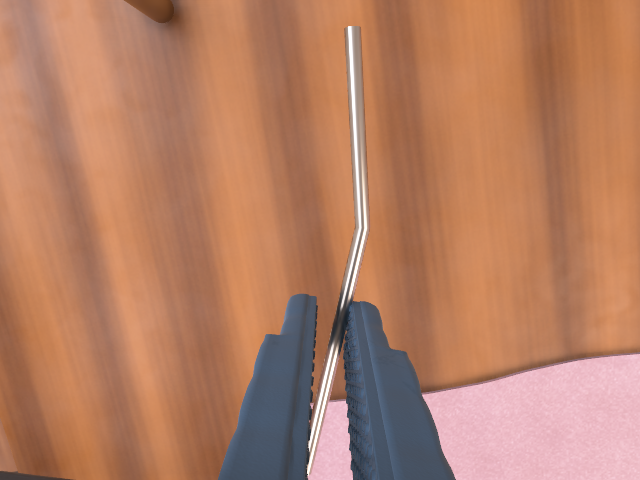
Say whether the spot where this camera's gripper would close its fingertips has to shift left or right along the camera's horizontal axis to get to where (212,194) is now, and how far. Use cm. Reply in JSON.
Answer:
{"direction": "left", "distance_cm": 7.4}

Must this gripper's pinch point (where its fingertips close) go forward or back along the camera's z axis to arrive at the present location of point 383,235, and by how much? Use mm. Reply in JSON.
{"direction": "forward", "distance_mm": 124}

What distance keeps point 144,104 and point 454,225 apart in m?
0.213

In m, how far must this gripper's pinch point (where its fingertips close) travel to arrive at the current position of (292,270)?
0.132

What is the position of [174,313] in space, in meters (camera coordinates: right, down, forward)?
(-0.100, 0.050, 0.342)

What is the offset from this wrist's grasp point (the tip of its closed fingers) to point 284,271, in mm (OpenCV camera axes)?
(-28, -14, 130)

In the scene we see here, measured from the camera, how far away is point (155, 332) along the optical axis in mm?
345

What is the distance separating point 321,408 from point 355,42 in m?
0.144

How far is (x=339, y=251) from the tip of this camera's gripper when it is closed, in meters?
0.130

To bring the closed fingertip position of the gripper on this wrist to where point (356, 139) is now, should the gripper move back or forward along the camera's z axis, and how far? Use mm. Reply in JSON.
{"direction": "back", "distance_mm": 20}

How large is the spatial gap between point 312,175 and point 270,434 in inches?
9.11

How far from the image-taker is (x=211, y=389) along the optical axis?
353 mm

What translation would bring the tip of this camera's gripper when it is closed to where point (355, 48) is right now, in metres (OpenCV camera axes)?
(0.008, -0.104, -0.027)

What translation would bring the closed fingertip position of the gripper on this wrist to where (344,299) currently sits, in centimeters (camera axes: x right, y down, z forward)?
(0.5, -1.2, -0.8)

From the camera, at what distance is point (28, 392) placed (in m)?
0.356

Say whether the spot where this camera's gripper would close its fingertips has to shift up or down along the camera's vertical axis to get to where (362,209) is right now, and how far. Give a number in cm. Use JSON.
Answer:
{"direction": "up", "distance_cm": 4.7}

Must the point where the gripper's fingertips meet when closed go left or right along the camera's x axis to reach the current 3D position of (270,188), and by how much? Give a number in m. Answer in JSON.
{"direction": "left", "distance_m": 0.036}

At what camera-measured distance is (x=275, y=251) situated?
1.090 feet

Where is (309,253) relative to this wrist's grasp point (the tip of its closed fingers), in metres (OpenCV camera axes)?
(-0.011, -0.026, 0.127)

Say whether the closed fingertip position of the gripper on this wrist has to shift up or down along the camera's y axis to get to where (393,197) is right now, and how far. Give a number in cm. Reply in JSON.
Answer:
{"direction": "up", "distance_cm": 6.3}
